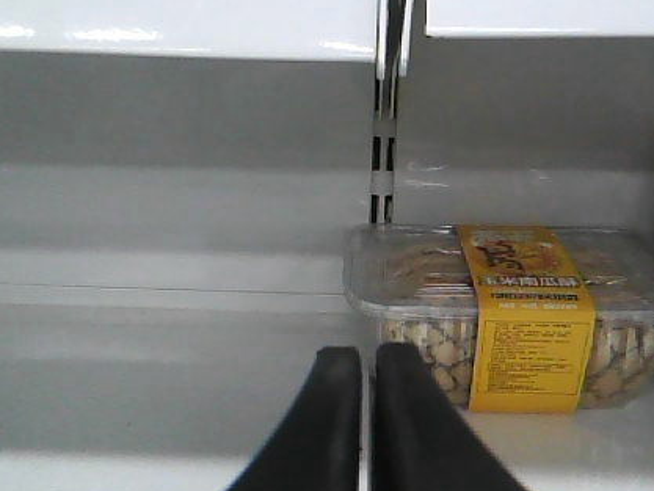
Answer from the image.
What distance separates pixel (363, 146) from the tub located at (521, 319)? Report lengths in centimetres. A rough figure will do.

That's roughly 21 centimetres.

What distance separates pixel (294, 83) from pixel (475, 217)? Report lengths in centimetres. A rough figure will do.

That's roughly 18 centimetres.

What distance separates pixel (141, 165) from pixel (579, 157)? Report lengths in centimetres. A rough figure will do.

That's roughly 35 centimetres.

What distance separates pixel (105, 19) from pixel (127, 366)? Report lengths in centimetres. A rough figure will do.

That's roughly 39 centimetres.

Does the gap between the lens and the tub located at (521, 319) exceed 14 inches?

Yep.

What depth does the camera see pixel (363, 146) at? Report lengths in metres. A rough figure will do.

About 0.62 metres.

